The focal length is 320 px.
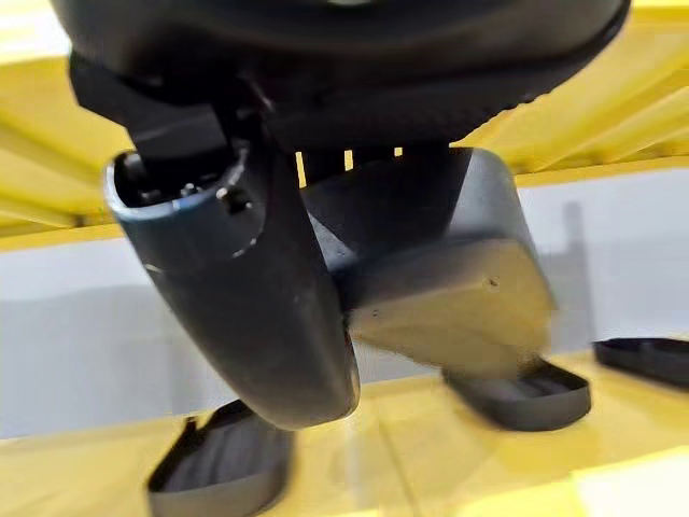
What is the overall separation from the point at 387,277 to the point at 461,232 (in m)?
0.02

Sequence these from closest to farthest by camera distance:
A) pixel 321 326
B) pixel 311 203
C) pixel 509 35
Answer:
pixel 509 35 < pixel 321 326 < pixel 311 203

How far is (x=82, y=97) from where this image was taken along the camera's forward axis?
0.05m

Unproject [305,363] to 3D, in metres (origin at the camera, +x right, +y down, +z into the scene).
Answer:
(-0.008, 0.021, 0.071)

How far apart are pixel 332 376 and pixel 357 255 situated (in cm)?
3.0

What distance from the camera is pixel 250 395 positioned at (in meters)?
0.08

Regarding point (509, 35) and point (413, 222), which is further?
point (413, 222)

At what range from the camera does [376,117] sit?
6.3 cm

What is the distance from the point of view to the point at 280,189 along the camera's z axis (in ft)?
0.21

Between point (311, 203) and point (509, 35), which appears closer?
point (509, 35)

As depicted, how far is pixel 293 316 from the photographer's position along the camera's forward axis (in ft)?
0.21

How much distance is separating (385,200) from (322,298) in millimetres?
36

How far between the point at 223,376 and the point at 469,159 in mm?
86

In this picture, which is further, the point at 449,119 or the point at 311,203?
the point at 311,203

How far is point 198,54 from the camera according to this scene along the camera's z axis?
50mm

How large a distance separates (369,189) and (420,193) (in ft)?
0.05

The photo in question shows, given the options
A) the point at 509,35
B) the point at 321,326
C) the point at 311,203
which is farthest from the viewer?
the point at 311,203

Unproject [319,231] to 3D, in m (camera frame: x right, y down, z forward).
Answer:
(-0.007, -0.010, 0.092)

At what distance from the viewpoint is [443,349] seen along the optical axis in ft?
0.33

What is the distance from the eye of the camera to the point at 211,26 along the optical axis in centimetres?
4.6

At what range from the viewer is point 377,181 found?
0.10m

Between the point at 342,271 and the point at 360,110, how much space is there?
0.04 m

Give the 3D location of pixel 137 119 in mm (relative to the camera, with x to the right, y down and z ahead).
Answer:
(-33, -24, 53)
